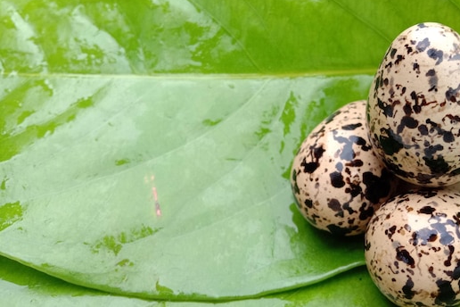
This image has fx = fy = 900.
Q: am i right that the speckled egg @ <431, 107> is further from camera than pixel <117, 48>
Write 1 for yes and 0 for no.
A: 0
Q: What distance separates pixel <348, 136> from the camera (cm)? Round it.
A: Approx. 19 centimeters.
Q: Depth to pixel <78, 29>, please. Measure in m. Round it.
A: Approx. 0.22 meters.
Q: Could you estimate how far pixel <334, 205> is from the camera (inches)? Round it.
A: Approx. 7 inches.
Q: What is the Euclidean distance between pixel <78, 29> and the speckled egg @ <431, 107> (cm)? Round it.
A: Approx. 9 centimeters.
